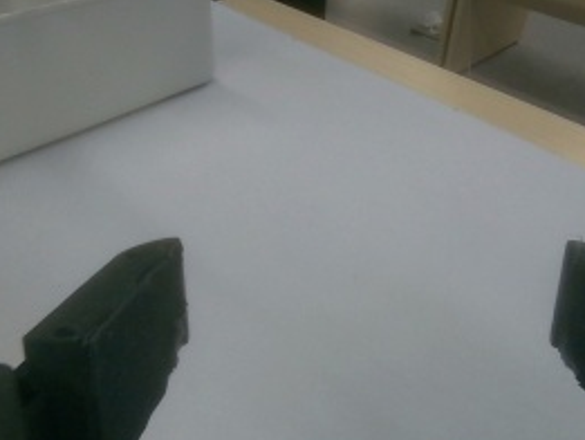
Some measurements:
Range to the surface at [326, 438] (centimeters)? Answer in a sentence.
From the viewpoint of this photo, the surface at [326, 438] is 20 centimetres away.
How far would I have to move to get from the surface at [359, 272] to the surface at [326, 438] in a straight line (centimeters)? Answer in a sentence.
The distance separating the surface at [359, 272] and the surface at [326, 438] is roughly 10 centimetres.
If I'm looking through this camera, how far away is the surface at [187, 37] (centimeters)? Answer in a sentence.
In camera coordinates, the surface at [187, 37] has a depth of 40 centimetres.
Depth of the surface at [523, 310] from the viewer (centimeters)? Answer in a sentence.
Measured from the camera, the surface at [523, 310] is 25 centimetres away.
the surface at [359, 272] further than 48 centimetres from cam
No
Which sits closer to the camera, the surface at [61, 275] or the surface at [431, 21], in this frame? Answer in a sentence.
Looking at the surface at [61, 275] and the surface at [431, 21], the camera sits closer to the surface at [61, 275].
